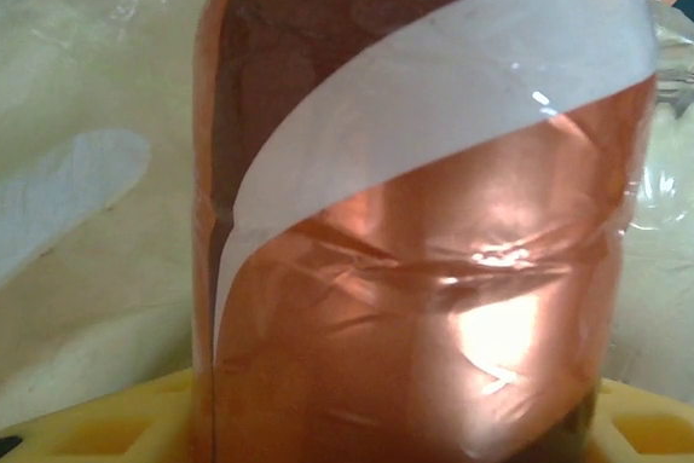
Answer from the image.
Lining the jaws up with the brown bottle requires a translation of 0.5 cm right and 6.0 cm up.
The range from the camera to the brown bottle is 5.5 cm.
